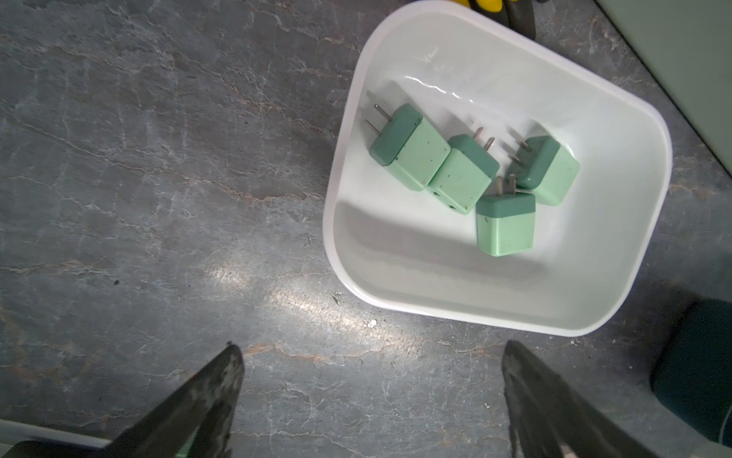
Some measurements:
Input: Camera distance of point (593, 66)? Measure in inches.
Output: 9.2in
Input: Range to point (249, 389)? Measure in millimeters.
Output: 213mm
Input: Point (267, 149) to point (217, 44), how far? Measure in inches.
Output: 2.7in
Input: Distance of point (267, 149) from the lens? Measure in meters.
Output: 0.187m
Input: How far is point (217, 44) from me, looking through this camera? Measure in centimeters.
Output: 17.0cm
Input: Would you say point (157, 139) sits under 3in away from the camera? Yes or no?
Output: no
